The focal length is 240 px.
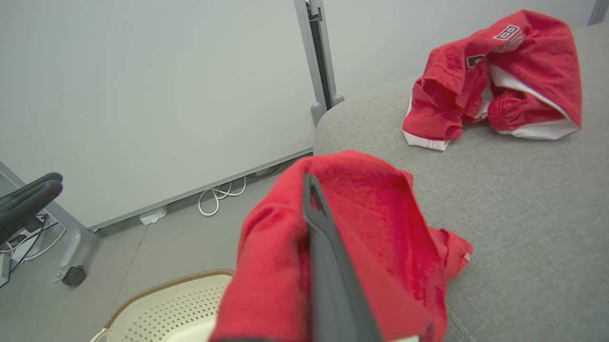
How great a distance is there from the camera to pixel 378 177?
127 millimetres

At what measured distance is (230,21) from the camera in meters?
0.597

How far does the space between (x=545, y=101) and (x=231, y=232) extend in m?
0.764

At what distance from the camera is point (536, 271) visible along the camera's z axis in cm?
16.2

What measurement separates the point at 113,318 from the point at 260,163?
569 millimetres

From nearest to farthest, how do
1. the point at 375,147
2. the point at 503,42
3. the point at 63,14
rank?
1. the point at 503,42
2. the point at 375,147
3. the point at 63,14

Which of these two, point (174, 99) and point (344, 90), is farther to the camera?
point (344, 90)

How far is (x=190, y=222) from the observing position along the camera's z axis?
0.839 metres

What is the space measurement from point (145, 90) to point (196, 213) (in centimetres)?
45.3

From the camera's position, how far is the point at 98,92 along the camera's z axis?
61.1cm

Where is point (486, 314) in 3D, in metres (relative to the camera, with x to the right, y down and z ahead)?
(0.134, 0.105, 0.161)

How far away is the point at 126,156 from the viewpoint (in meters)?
0.725

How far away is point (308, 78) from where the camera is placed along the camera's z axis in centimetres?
73.0

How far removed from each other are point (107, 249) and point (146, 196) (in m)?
0.252

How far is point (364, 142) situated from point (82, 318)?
91.4 cm

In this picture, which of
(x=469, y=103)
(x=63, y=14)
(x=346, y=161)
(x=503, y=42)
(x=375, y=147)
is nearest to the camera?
(x=346, y=161)

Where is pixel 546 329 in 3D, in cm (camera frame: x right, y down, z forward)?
(16.3, 10.6, 14.0)

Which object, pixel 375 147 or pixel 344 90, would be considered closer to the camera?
pixel 375 147

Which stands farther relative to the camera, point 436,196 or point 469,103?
point 469,103

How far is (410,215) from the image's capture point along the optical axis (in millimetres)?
130

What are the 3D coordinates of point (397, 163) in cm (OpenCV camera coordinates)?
(11.9, -0.8, 28.9)

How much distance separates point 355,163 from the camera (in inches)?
4.74

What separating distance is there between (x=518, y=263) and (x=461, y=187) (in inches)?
3.19
